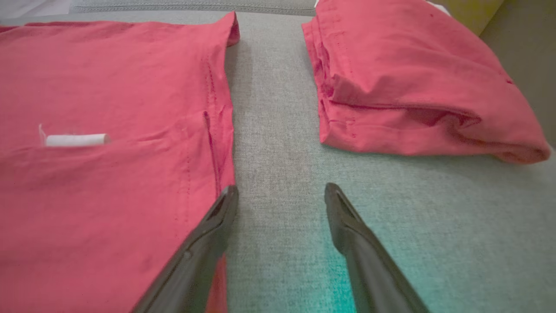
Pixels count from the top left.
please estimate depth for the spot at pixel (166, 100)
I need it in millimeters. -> approximately 138 mm
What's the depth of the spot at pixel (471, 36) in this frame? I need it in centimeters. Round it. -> approximately 16 cm
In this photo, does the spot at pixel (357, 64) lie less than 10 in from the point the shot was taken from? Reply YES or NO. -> YES
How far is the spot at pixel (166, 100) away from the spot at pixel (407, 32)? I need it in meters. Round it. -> approximately 0.17 m
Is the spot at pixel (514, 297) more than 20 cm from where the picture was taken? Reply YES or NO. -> NO
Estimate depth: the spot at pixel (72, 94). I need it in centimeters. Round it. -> approximately 14 cm
